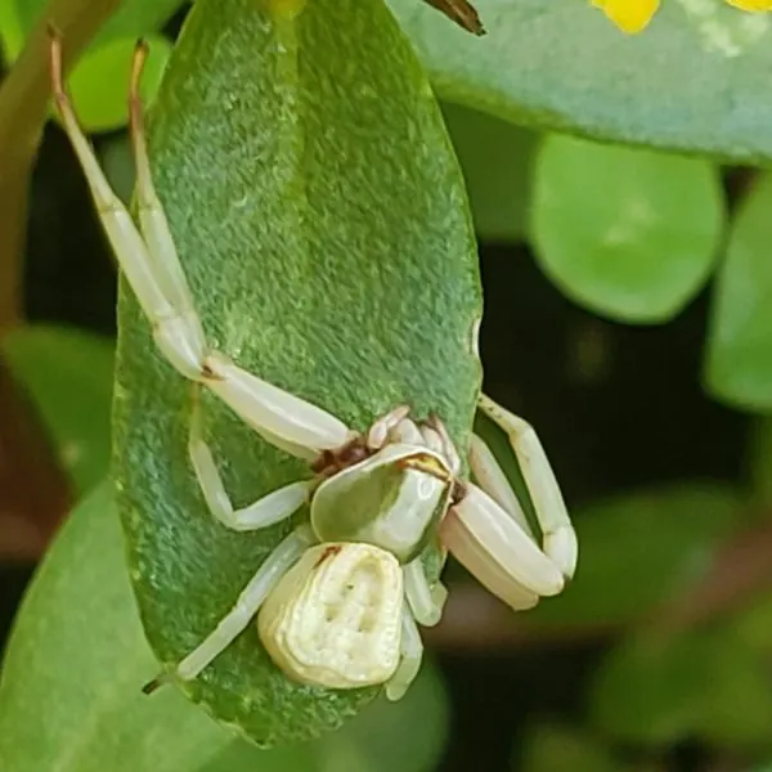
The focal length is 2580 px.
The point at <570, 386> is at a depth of 0.104 metres.
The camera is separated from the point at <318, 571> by 0.070 metres.
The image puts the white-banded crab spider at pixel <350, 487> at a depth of 0.070 metres.
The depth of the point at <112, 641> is 0.073 metres.
